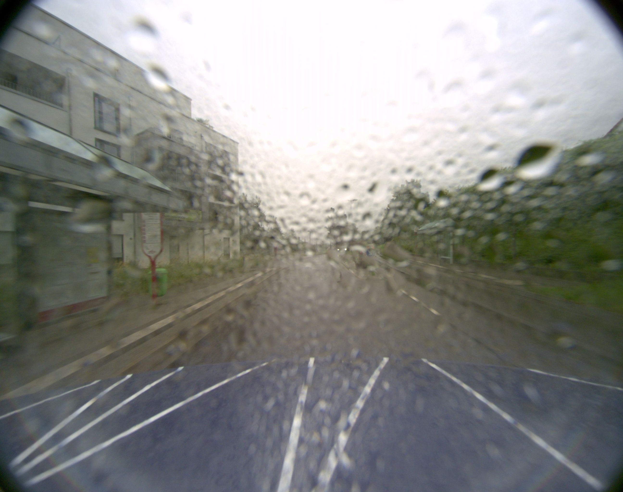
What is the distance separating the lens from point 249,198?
126 ft

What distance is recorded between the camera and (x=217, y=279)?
11497 millimetres

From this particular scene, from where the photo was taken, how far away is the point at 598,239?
762cm

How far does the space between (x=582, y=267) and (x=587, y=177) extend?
157 inches

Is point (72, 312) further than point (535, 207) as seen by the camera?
No

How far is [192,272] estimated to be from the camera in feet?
36.7

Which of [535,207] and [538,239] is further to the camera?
[535,207]

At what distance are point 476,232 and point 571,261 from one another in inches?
369

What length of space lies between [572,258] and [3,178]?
13.7m

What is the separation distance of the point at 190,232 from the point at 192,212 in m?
2.71

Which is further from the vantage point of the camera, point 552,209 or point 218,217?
point 218,217

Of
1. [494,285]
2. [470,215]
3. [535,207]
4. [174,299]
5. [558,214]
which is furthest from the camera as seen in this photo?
[470,215]

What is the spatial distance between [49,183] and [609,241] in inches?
533

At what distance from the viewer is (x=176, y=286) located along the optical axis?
9.12 m

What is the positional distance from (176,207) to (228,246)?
20.4 m

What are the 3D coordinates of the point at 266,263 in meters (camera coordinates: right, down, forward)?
(-4.69, 1.54, 22.08)

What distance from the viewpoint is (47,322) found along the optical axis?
351cm

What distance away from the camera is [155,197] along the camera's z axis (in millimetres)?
3793

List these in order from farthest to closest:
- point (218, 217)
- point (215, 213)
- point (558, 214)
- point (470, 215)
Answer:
point (215, 213) → point (218, 217) → point (470, 215) → point (558, 214)

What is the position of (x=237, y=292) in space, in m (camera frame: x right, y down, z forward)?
(-2.67, 1.54, 7.71)

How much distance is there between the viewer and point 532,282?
8.20m

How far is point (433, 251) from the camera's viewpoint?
68.8 feet

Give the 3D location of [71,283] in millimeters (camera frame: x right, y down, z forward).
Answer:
(-4245, 622, 3846)
